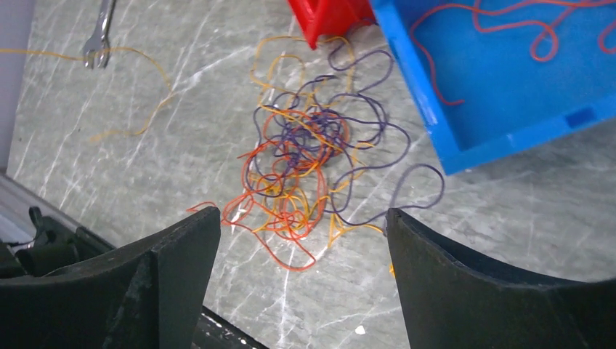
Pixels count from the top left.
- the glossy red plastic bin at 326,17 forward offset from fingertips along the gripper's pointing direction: 18.6 cm
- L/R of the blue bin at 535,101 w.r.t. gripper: Right
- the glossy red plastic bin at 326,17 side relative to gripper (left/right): Right
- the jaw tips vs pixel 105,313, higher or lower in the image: Higher
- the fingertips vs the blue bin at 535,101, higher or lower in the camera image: Lower
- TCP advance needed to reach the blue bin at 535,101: 12.0 cm
